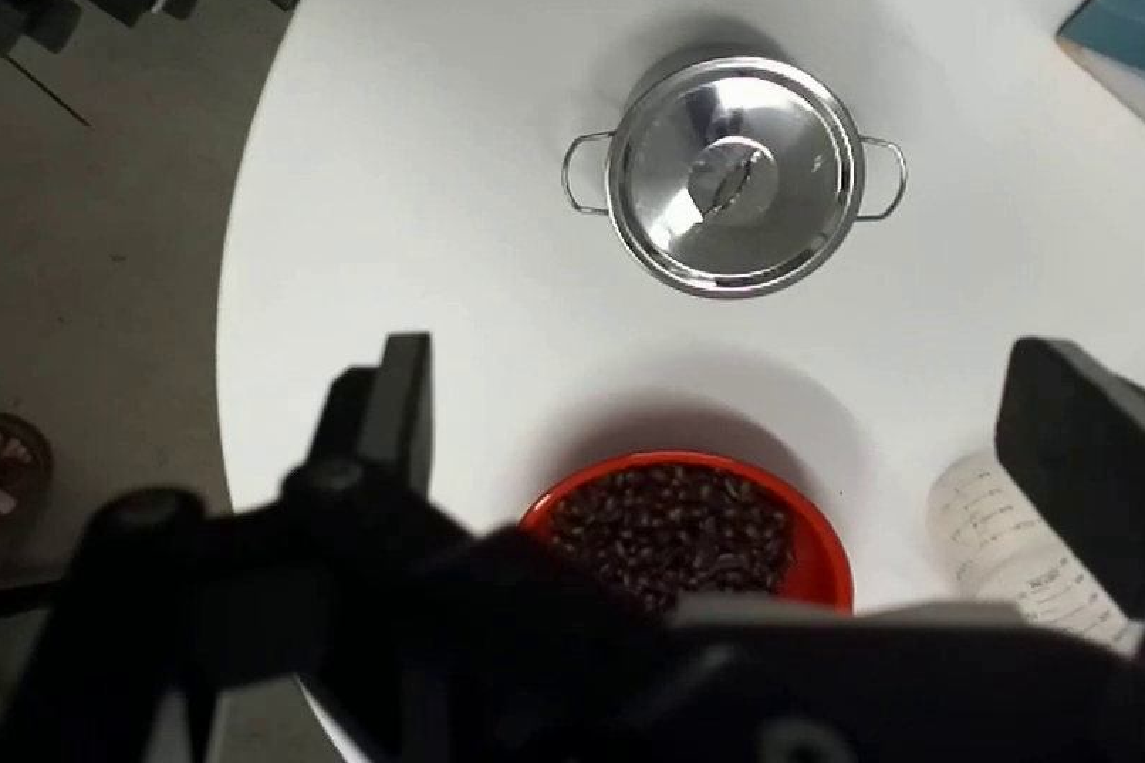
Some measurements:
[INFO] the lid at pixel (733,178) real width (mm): 96
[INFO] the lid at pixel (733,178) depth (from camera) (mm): 409
